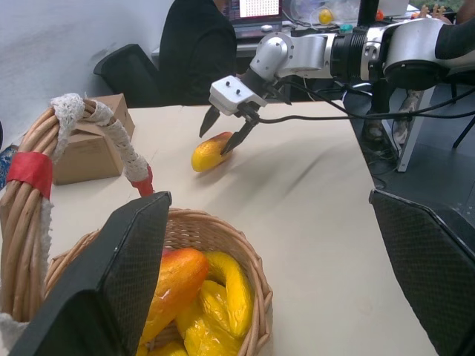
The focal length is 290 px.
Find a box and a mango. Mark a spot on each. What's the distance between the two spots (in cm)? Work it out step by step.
Box: pixel (90, 159), depth ≈ 51.9 cm
Mango: pixel (206, 157), depth ≈ 49.2 cm
Difference in the image plane ≈ 21.1 cm
Depth difference = 51.9 − 49.2 = 2.7 cm
Distance = √(difference in the image plane² + depth difference²) = √(21.1² + 2.7²) = 21.3 cm
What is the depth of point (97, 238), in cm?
6.7
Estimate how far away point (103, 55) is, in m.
0.937
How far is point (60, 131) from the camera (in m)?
0.130
